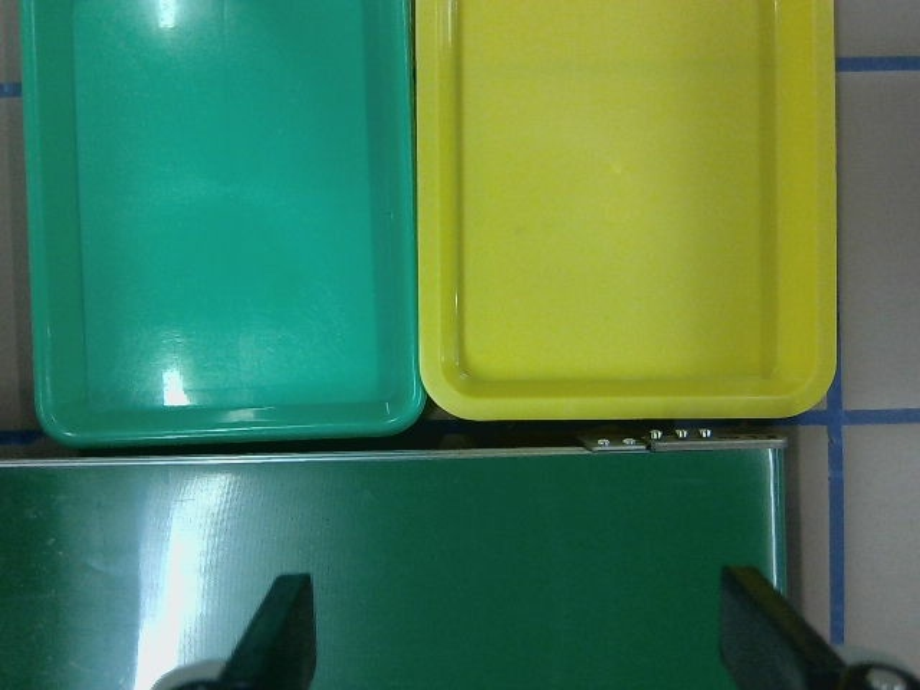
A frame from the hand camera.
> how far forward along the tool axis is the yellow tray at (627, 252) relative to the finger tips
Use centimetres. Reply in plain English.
Measured along the approach axis, the fingertips are short of the yellow tray at (627, 252) by 30.1 cm.
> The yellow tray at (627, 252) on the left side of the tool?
No.
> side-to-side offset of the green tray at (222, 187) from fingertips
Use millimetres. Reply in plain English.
Measured sideways from the fingers, the position of the green tray at (222, 187) is 175 mm left.
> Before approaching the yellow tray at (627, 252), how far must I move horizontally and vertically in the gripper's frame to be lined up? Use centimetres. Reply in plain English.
The alignment correction needed for the yellow tray at (627, 252) in gripper coordinates is 9.8 cm right and 8.7 cm up.
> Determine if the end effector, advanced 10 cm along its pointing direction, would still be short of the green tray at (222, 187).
Yes.
